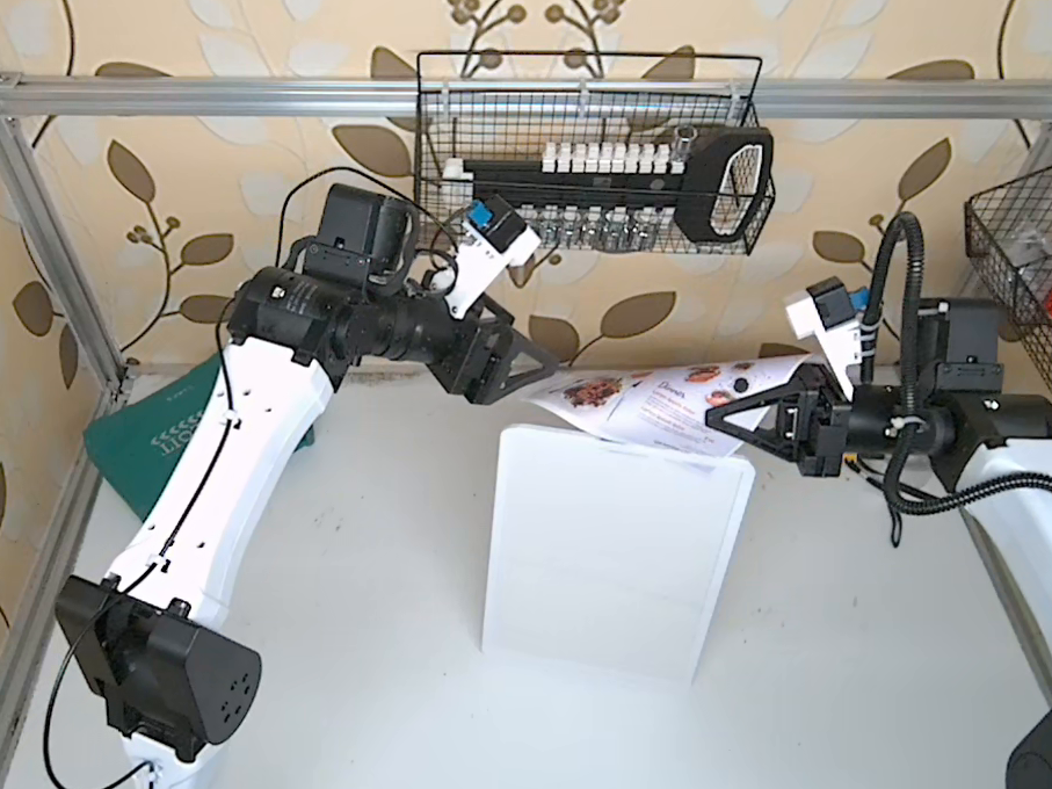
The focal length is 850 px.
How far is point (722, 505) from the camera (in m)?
0.773
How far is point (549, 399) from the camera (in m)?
0.780
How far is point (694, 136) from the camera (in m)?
0.812
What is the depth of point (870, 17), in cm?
88.4
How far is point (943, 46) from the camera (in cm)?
90.9
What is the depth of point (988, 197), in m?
0.855
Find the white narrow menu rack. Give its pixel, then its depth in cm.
(568, 520), 78.1 cm
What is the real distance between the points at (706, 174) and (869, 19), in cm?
25.5
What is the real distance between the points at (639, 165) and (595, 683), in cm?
54.1
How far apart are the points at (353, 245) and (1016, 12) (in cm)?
76.5
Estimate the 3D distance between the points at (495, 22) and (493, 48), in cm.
2.7
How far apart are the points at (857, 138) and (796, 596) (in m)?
0.535
